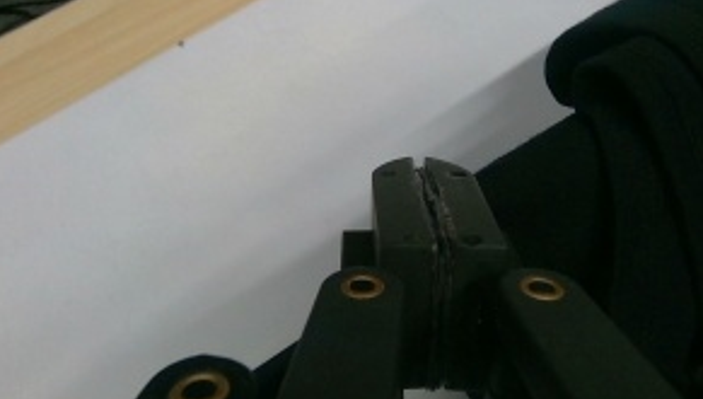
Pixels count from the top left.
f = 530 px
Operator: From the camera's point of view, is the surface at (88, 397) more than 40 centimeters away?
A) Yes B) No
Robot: B)
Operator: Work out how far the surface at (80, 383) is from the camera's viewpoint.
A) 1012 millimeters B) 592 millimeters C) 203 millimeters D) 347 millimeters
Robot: C)
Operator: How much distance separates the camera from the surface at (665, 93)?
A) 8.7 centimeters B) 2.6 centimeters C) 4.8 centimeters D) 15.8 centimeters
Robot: D)
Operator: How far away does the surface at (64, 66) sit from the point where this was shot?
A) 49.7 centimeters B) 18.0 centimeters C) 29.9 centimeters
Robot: C)
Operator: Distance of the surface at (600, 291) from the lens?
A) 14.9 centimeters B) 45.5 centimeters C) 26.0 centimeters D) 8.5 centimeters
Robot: A)
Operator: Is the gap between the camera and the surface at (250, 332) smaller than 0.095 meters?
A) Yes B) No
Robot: B)
